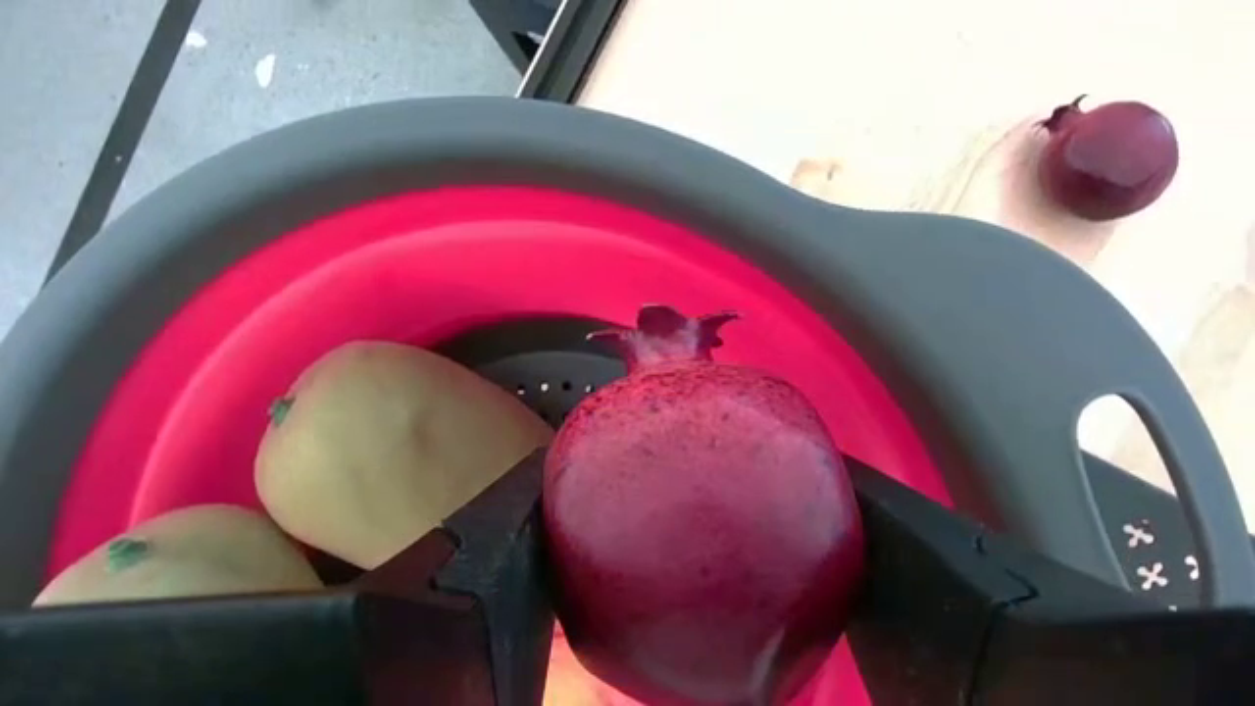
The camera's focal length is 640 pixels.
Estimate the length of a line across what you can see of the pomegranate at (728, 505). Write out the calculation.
Real span ~ 4.1 cm
Opposite edges: (544, 505), (857, 505)
Span in pixels = 857 - 544 = 313 px
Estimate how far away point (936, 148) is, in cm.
29.4
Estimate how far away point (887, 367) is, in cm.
9.8
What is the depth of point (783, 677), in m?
0.077
